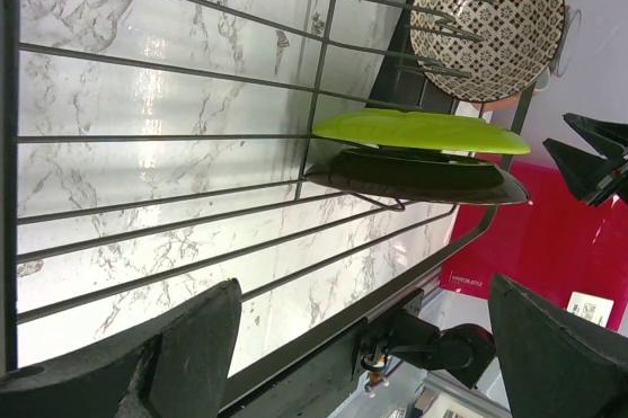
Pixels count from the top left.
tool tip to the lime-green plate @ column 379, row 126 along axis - 13.3 centimeters
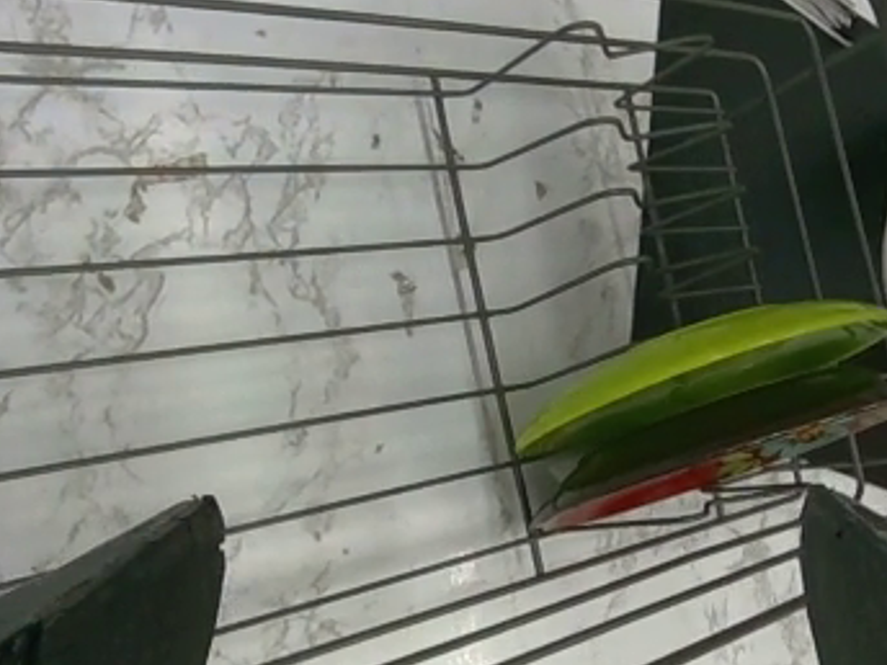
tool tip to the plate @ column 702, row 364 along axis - 13.3 centimeters
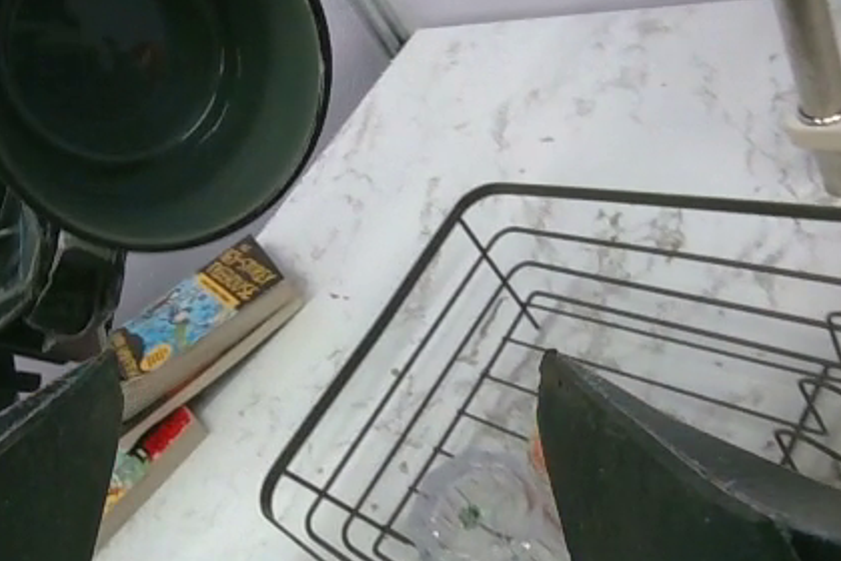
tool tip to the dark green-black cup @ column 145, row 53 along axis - 11.0 centimeters
